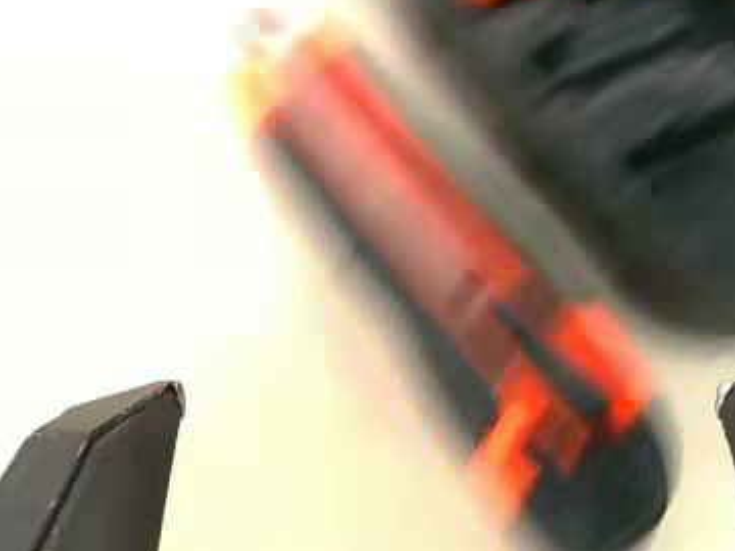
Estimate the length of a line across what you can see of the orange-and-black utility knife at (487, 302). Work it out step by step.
Real span ≈ 12.2 cm
Opposite edges: (318, 31), (636, 540)
Span in pixels = √((636 − 318)² + (540 − 31)²) = 600 px
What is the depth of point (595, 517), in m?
0.138
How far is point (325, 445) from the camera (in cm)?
15.4
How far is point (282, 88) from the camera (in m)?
0.169
